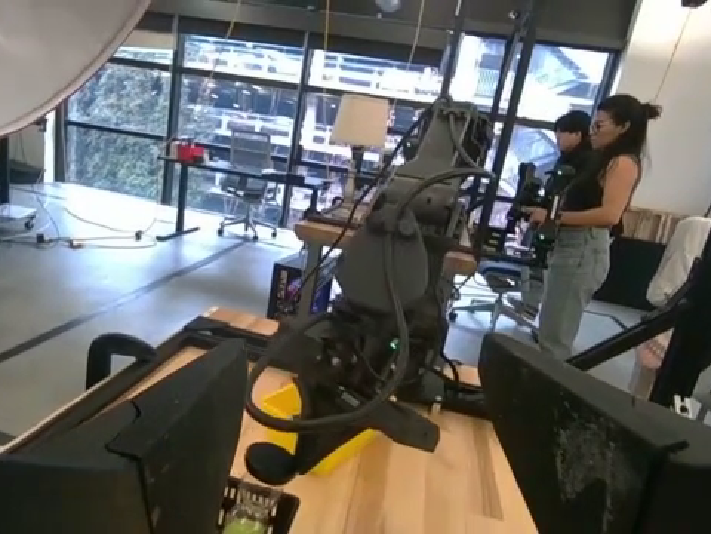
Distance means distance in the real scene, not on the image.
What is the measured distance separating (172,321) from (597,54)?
3.996 metres

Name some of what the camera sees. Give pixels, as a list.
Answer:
- windows (249, 89)

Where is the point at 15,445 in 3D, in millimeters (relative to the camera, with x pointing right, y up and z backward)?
(-350, -184, -466)

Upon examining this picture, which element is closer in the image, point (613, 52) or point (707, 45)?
point (707, 45)

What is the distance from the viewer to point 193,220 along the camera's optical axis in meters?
5.035

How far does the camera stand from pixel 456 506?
0.536m

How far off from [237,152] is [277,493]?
4669 mm

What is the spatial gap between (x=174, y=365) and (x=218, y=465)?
0.685 m

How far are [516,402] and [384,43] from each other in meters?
4.846

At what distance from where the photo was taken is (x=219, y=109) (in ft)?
15.390

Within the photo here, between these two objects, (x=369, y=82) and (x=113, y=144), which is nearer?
(x=369, y=82)

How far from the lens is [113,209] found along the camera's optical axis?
16.286 ft

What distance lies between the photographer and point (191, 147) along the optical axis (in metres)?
4.502

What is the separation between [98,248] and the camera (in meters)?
3.904

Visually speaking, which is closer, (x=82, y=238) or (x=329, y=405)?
(x=329, y=405)

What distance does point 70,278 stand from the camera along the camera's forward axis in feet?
10.490

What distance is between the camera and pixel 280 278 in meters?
2.706

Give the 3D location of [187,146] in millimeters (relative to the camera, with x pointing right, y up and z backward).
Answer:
(-1612, 1152, -4494)
